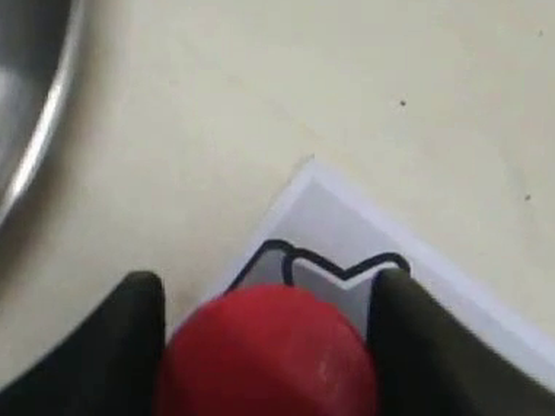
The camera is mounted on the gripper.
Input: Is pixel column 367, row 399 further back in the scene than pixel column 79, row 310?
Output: no
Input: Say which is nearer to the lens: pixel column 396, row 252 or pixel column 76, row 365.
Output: pixel column 76, row 365
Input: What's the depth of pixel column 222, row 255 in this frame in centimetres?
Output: 16.5 centimetres
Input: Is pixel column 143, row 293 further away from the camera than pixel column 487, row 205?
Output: no
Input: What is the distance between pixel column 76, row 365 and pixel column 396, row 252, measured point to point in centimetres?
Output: 9.7 centimetres
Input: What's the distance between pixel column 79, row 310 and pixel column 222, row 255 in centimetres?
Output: 3.4 centimetres
